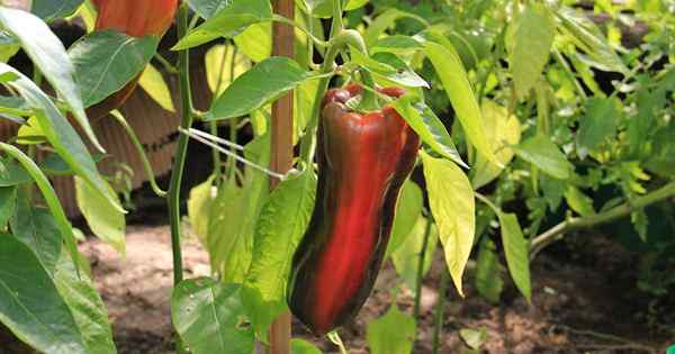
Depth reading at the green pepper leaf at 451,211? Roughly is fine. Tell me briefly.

Maybe 0.92 m.

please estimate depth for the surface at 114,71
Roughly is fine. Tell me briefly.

Roughly 0.83 m from the viewpoint.

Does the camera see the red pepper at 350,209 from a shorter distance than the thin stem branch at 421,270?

yes

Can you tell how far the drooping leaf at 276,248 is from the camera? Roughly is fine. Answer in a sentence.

The drooping leaf at 276,248 sits about 0.94 m away.

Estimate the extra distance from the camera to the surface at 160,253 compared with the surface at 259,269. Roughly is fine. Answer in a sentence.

It's 0.80 m farther away.

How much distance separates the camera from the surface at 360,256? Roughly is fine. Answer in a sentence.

It's 0.93 m away.

